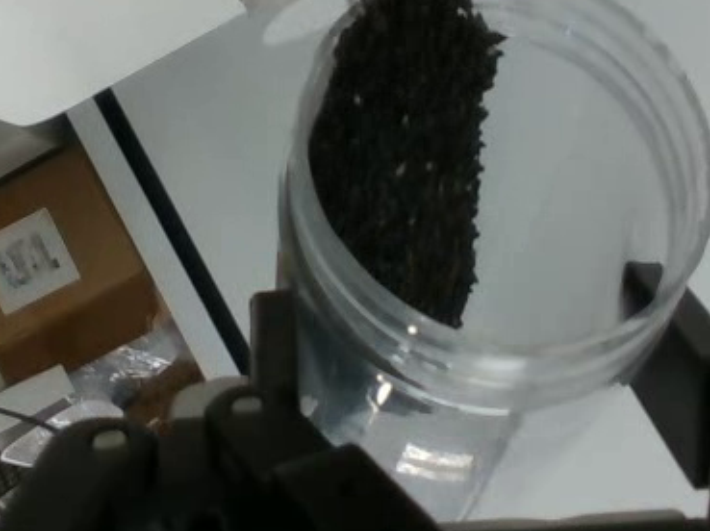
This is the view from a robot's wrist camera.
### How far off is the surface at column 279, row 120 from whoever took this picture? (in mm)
I'd estimate 1164 millimeters.

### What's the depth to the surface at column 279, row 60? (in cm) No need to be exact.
That's 116 centimeters.

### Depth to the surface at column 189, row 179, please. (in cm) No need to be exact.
Estimated at 119 centimeters.

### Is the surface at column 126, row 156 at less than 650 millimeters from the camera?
No.

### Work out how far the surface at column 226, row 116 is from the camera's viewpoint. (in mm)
Close to 1173 millimeters.

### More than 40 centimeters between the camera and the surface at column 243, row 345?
Yes.

